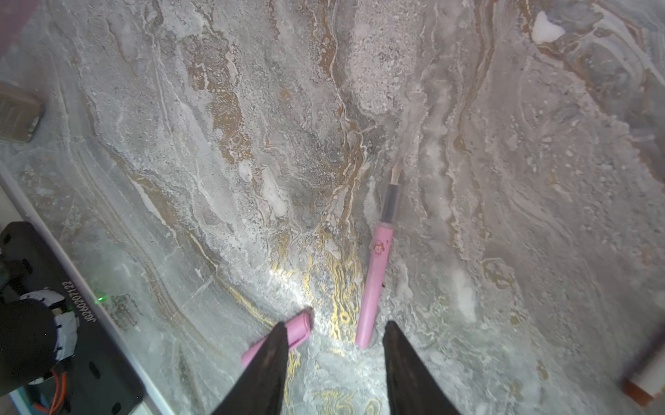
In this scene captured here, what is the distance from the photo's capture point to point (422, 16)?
6.85 inches

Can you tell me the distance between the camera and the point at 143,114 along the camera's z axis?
21.0 cm

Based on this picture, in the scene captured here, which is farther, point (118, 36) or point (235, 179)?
point (118, 36)

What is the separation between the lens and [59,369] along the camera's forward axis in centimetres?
19.7

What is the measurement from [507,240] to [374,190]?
0.311ft

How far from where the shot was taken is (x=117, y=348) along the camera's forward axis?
20.3cm

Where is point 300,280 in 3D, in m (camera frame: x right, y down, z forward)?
(-0.025, 0.055, 0.180)

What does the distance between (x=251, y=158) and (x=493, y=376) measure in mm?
227

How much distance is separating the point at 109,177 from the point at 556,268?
0.361 meters

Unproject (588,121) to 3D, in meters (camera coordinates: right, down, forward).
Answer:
(0.169, -0.051, 0.153)

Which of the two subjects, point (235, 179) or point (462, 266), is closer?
point (462, 266)

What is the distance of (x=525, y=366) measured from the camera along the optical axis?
153mm

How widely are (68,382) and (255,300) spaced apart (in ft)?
0.586

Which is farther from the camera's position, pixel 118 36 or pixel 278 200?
pixel 118 36

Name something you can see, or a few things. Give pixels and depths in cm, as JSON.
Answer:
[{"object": "pink pen cap", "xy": [297, 331], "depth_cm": 16.8}, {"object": "uncapped pink pen", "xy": [375, 280], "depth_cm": 16.4}]

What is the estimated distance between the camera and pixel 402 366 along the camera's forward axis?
71 millimetres

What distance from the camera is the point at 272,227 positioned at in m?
0.185

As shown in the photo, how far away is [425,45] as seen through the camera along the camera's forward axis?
0.173 metres
